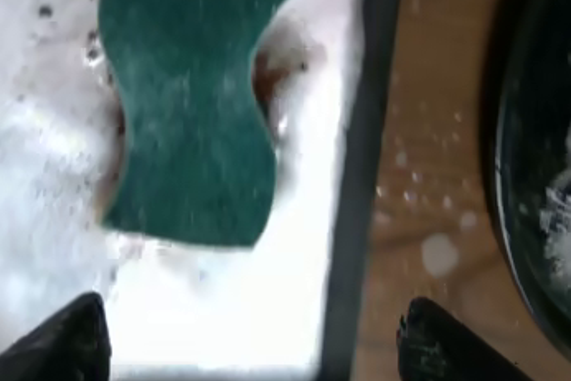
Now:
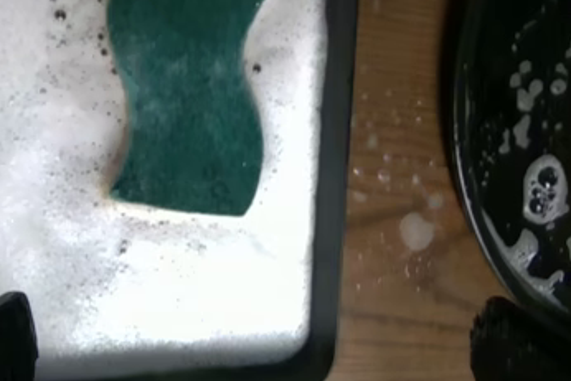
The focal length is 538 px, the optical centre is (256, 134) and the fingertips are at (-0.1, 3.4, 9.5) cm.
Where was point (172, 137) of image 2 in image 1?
[173, 164]
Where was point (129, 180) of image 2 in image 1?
[124, 208]
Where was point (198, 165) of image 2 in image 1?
[203, 195]
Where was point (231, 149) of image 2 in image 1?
[241, 176]
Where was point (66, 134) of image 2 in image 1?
[51, 145]
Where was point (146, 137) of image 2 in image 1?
[143, 162]
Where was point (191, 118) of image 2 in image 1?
[195, 142]
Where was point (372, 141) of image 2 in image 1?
[400, 158]
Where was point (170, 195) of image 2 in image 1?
[171, 226]
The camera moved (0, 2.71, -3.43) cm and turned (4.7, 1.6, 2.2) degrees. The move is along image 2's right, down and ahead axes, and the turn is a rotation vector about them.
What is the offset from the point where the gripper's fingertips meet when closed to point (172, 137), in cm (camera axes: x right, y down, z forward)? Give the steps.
Same point in image 1: (173, 164)
Lens distortion: small
Without the rotation = (173, 164) rotated by (-4.7, -1.6, -2.2) degrees = (159, 212)
Shift in y = 212 - 137 = 75 px
Pixels from centre = 212 - 134 = 78 px
Depth = (focal length * move down - pixels from centre * move ahead) / shift = (538 * 2.71 - 78 * (-3.43)) / 75 = (1457.98 - (-267.54)) / 75 = 1725.52 / 75 = 23.0 cm
Right of the camera = (x - centre x) * depth / focal length = (172 - 256) * 23.0 / 538 = -3.6 cm
Down from the camera = (y - centre y) * depth / focal length = (137 - 134) * 23.0 / 538 = 0.1 cm
From the fingertips = (right, down, depth) - fingertips = (-3.6, 0.1, 23.0) - (-0.1, 3.4, 9.5) = (-3.5, -3.3, 13.5) cm
Between the fingers? no
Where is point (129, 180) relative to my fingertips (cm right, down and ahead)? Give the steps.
Same point in image 1: (124, 208)
Lens distortion: small
Without the rotation = (124, 208) rotated by (-4.7, -1.6, -2.2) degrees = (110, 260)
Shift in y = 260 - 180 = 80 px
Pixels from centre = 260 - 134 = 126 px
Depth = (focal length * move down - pixels from centre * move ahead) / shift = (538 * 2.71 - 126 * (-3.43)) / 80 = (1457.98 - (-432.18)) / 80 = 1890.16 / 80 = 23.6 cm
Right of the camera = (x - centre x) * depth / focal length = (129 - 256) * 23.6 / 538 = -5.6 cm
Down from the camera = (y - centre y) * depth / focal length = (180 - 134) * 23.6 / 538 = 2.0 cm
From the fingertips = (right, down, depth) - fingertips = (-5.6, 2.0, 23.6) - (-0.1, 3.4, 9.5) = (-5.5, -1.4, 14.1) cm
Between the fingers? no
